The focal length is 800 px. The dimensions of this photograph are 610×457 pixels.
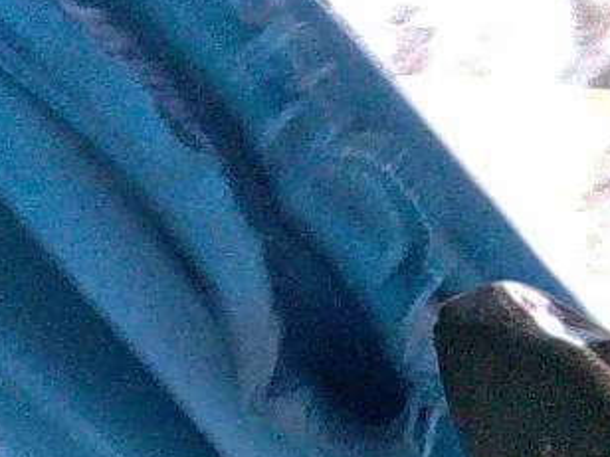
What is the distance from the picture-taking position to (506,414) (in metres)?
0.086

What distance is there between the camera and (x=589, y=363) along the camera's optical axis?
0.250ft

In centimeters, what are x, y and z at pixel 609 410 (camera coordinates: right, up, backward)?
(2.5, -1.6, -7.1)

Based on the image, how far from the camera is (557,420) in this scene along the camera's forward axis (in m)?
0.077

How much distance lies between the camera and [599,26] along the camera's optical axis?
42.27 inches

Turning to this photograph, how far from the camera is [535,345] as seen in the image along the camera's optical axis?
0.082m

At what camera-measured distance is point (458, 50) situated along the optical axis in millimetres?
1167

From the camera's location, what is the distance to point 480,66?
44.48 inches

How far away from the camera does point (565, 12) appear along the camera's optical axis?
43.84 inches

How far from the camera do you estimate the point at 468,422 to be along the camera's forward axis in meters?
0.094

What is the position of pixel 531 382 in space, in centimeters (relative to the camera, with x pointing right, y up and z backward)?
(2.2, -1.5, -8.2)
